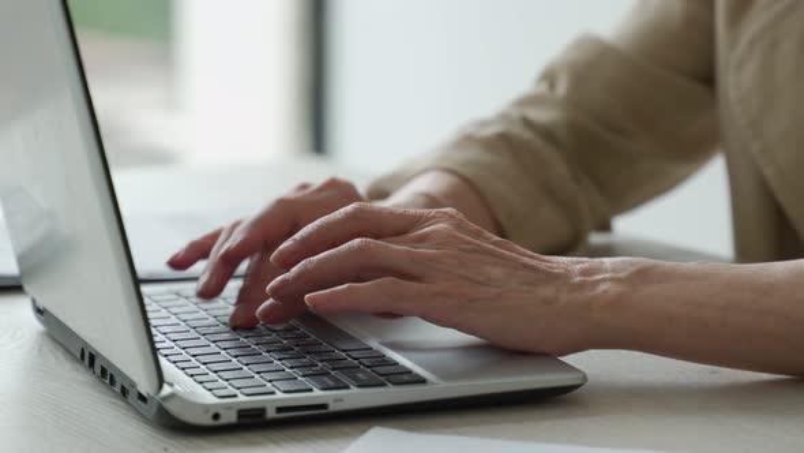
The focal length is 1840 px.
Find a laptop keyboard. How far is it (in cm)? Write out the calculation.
Pixel: (263, 351)
Endpoints: (151, 329), (424, 381)
Size in the image = sqrt((424 - 151)^2 + (381 - 329)^2) = 278 px
Real size ≈ 13.5 cm
Distance = focal length * real size / size in the image = 1840 * 13.5 / 278 = 89.4 cm
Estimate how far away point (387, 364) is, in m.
0.881
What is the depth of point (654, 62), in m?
1.335
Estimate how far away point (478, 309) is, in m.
0.910
